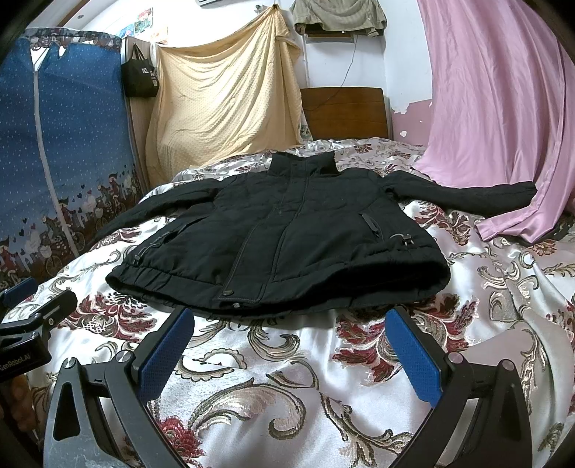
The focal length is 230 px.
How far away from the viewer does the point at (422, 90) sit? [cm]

The point at (422, 90) sits about 105.2 cm away.

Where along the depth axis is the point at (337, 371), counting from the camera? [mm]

I'd estimate 187 mm.

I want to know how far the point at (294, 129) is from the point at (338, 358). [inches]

72.9 in or so.

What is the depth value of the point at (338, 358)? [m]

Somewhere near 0.203 m.

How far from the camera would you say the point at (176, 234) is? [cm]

About 38.0 cm.

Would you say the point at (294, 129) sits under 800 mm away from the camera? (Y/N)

N

